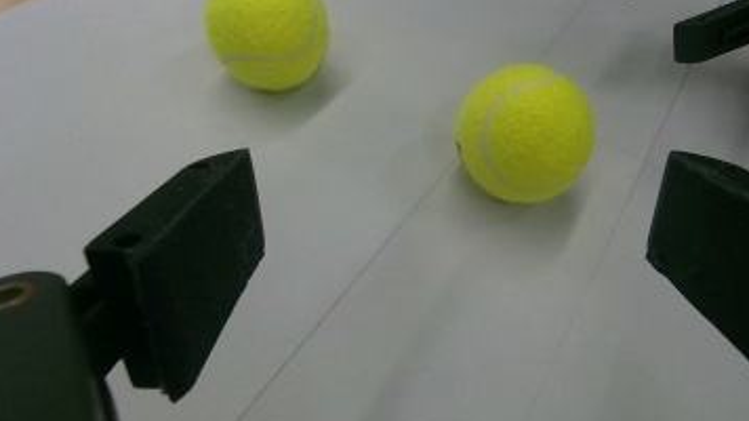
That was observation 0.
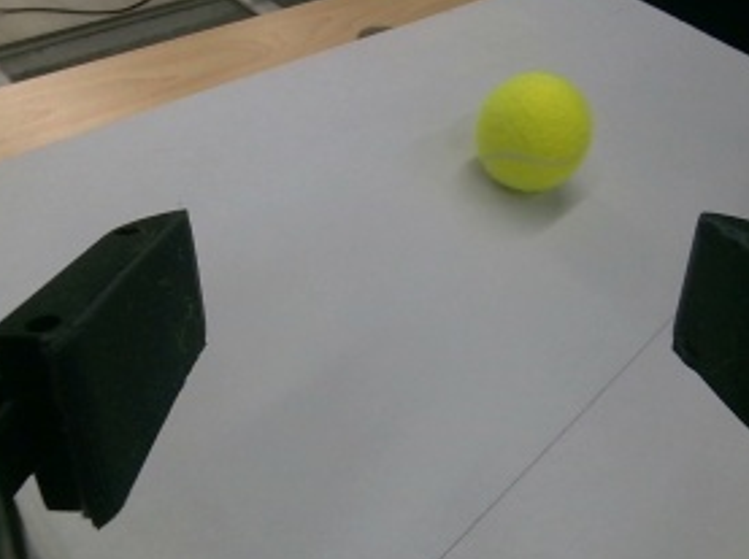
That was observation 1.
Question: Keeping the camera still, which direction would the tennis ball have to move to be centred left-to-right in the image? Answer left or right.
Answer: left

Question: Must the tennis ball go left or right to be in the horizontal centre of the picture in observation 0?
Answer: left

